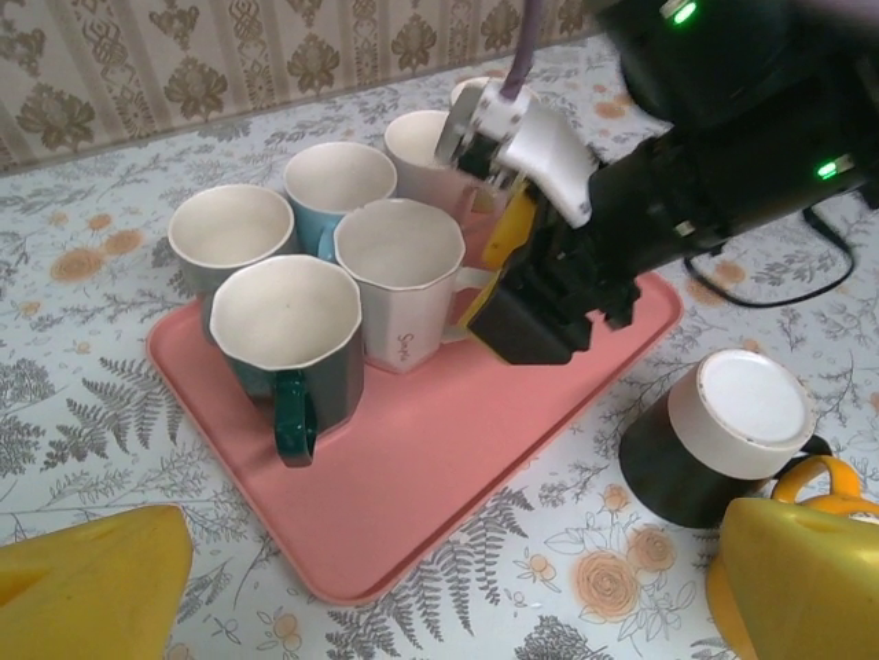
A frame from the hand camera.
<question>Measuring x from the photo's centre, increasing to the left, is the mug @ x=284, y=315's horizontal error negative or positive?</question>
<answer>Positive.</answer>
<question>Suppose the handle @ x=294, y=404 gets flicked horizontally so it crosses the whole picture before leaving. Does it go left or right?</question>
<answer>Right.</answer>
